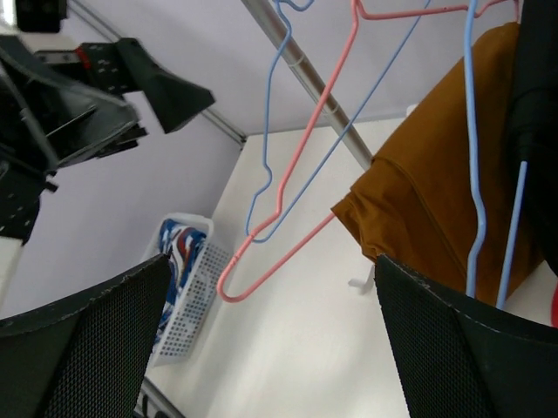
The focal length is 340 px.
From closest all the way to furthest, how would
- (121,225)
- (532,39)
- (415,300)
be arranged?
1. (415,300)
2. (532,39)
3. (121,225)

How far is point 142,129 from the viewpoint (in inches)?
13.31

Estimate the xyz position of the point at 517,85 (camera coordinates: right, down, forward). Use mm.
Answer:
(190, -101, 269)

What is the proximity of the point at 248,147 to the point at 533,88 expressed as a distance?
31.05 inches

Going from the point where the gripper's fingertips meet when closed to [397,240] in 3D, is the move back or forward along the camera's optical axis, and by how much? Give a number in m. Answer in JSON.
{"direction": "forward", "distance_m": 0.124}

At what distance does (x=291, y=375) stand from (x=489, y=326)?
0.561 meters

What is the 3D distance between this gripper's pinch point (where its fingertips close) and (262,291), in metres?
0.574

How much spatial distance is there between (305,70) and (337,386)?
449 mm

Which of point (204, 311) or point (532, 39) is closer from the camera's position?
point (532, 39)

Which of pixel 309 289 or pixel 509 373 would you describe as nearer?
pixel 509 373

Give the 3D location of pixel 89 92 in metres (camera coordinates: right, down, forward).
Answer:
(-0.134, -0.084, 0.239)

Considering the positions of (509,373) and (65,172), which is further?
(65,172)

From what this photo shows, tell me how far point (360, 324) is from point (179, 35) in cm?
68.3

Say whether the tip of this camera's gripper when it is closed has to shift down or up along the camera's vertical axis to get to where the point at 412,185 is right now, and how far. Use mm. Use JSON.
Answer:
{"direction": "up", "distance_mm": 43}

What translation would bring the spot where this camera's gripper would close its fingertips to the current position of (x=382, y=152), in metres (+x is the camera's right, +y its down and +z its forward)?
(0.094, -0.072, 0.148)

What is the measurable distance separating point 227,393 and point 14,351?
66.6 centimetres

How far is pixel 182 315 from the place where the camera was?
71.2cm

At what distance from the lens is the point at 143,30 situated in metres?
0.764

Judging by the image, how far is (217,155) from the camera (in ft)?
3.390

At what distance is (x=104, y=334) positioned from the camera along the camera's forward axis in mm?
93

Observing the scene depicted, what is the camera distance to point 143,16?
716mm

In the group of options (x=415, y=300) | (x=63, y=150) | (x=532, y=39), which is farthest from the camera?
(x=532, y=39)

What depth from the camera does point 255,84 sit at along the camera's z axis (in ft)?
2.609

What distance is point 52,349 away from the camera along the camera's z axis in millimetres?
72

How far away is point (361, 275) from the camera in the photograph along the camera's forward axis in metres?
0.558

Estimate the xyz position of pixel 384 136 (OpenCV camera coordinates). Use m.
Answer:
(0.210, -0.151, 0.681)

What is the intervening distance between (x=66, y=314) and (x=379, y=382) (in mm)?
495
